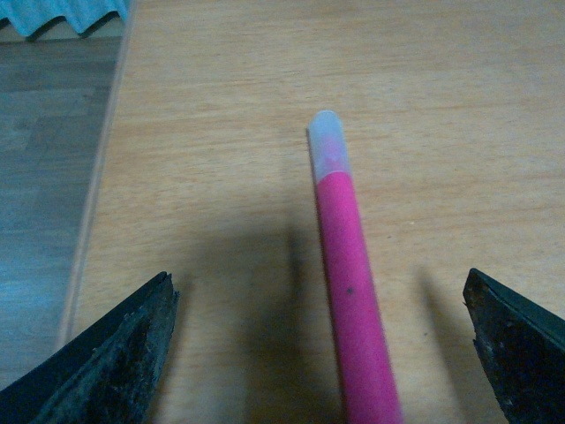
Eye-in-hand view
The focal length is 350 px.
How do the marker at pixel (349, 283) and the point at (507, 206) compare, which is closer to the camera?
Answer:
Closer: the marker at pixel (349, 283)
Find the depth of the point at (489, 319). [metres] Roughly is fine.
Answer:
0.09 m.
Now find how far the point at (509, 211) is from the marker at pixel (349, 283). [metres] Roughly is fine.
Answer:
I'd say 0.08 m.
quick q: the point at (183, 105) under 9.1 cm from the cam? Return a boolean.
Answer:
False
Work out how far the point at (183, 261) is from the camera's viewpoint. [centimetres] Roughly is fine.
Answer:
About 14 cm.
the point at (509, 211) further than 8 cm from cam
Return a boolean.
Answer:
True
